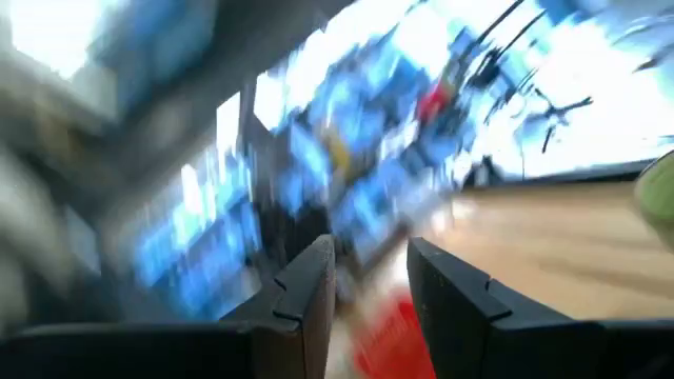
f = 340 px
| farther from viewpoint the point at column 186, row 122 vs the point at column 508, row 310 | point at column 186, row 122 |
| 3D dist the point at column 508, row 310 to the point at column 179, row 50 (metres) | 2.38 |
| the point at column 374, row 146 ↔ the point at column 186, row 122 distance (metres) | 1.13 |
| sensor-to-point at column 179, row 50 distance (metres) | 2.04 |
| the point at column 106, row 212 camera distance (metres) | 2.01 |
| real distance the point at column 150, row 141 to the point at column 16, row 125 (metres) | 0.63 |
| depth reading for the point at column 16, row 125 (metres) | 1.80 |
